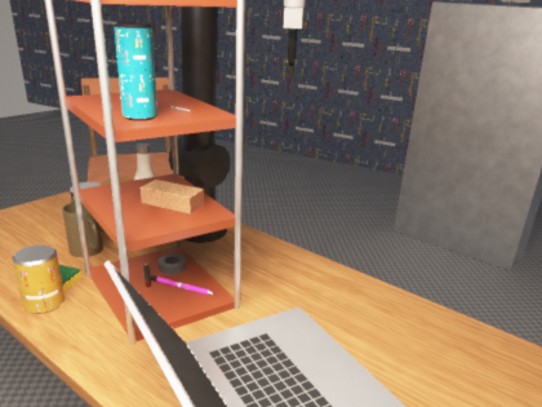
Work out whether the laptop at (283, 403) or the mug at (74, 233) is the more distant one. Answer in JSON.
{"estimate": "mug"}
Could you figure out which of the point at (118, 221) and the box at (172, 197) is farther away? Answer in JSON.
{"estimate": "box at (172, 197)"}
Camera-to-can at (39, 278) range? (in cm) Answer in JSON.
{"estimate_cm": 87}
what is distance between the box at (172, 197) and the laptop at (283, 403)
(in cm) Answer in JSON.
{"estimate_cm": 40}
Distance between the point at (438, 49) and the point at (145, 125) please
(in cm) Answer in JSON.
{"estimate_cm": 217}
